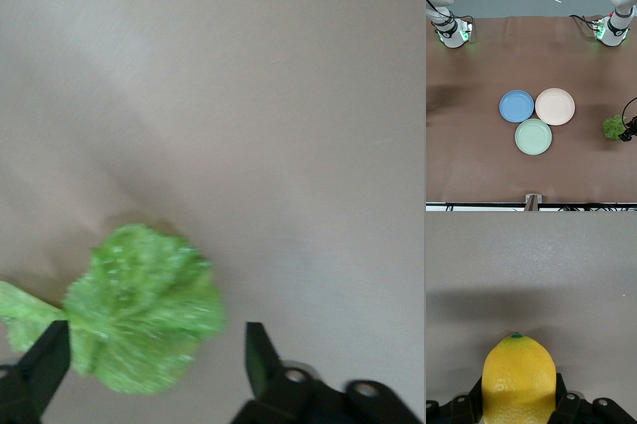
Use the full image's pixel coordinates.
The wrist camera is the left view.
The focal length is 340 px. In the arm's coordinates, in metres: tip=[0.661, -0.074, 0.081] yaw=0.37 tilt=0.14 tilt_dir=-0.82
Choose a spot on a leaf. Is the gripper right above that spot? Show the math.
Leaf: pixel (133, 309)
Spot straight below the gripper: (157, 282)
Offset right in the picture ≈ -0.018 m
Offset up in the picture ≈ -0.020 m
Picture right, in the arm's axes = (cos(yaw), sin(yaw)) = (cos(0.37), sin(0.37)) = (0.932, 0.362)
Picture up, in the arm's axes = (-sin(yaw), cos(yaw)) = (-0.362, 0.932)
Move = offset right × picture right + offset up × picture up = -0.018 × (0.932, 0.362) + (-0.020) × (-0.362, 0.932) = (-0.010, -0.025) m
New position = tip + move = (0.661, -0.074) + (-0.010, -0.025) = (0.651, -0.099) m
Distance to move = √((-0.010)² + (-0.025)²) = 0.027 m
Lined up (within 0.02 m)? 0.027 ≥ 0.02, so no
